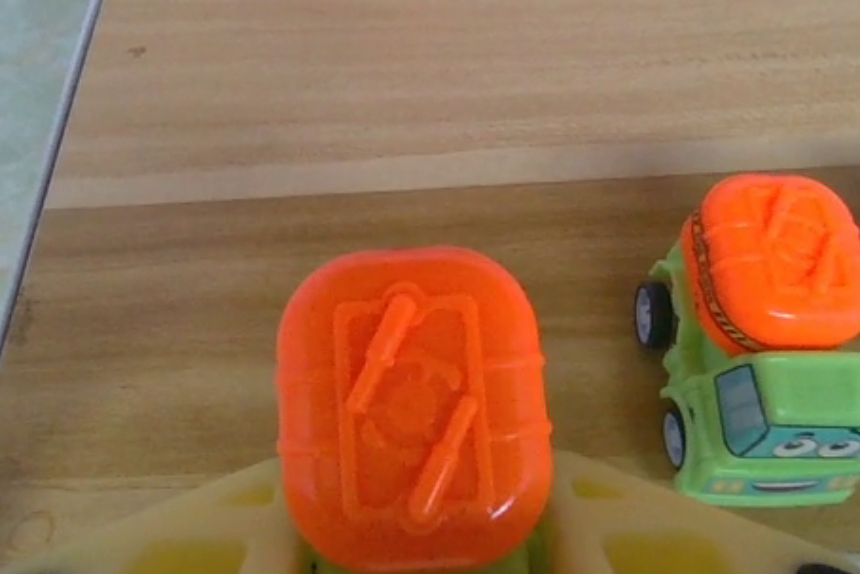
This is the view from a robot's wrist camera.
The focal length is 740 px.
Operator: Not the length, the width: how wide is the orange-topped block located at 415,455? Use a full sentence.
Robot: To fit around the orange-topped block located at 415,455, the fingers should spread 2.6 centimetres.
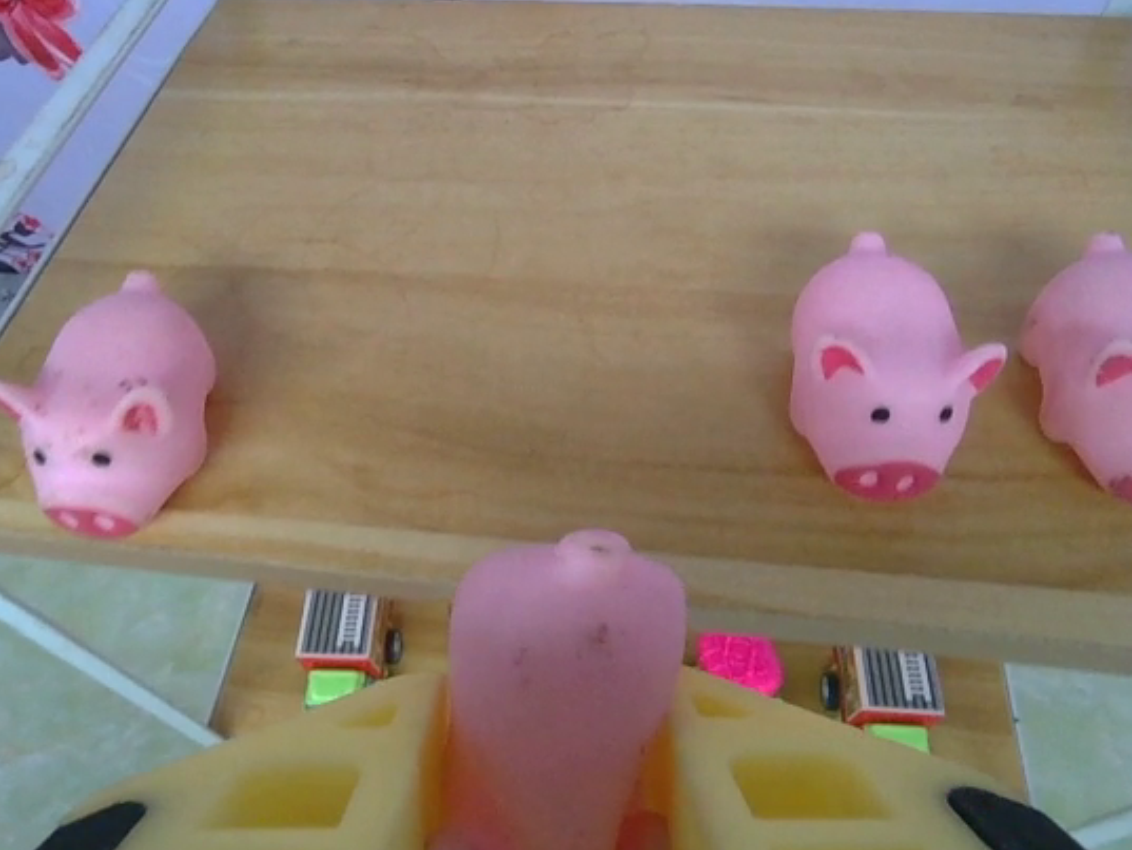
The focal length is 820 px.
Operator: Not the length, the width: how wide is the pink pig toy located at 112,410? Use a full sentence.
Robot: To fit around the pink pig toy located at 112,410, the fingers should spread 3.9 centimetres.
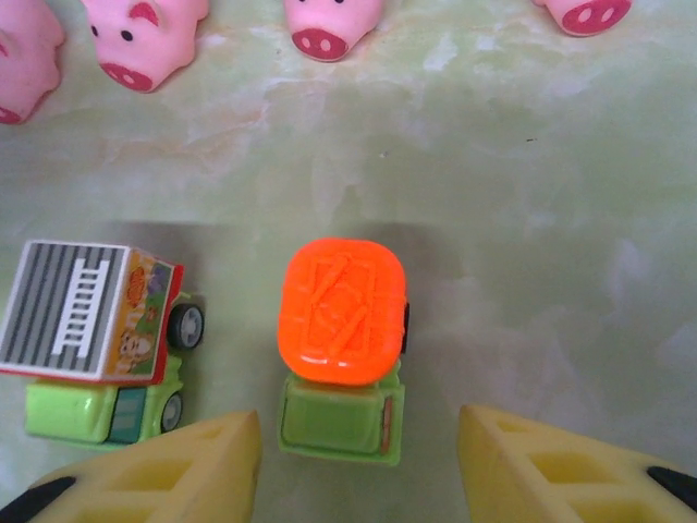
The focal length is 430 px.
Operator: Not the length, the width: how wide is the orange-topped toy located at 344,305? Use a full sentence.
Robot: To fit around the orange-topped toy located at 344,305, the fingers should spread 2.3 centimetres.
